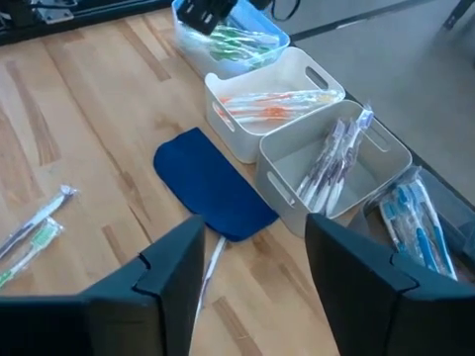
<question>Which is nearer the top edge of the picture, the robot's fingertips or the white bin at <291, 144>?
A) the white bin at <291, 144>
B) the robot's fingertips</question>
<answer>A)</answer>
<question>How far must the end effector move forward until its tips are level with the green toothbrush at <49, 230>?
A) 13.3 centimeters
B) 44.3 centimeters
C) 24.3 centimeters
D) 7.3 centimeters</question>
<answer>C)</answer>
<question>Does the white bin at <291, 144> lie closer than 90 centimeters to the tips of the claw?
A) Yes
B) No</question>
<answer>A)</answer>
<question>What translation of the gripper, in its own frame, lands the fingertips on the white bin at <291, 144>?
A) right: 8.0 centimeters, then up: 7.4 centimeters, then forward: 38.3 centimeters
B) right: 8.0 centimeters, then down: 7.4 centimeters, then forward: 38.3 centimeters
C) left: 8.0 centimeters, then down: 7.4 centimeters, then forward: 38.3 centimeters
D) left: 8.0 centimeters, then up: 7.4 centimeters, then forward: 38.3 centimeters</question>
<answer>B)</answer>
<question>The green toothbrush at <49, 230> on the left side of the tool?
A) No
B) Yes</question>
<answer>B)</answer>
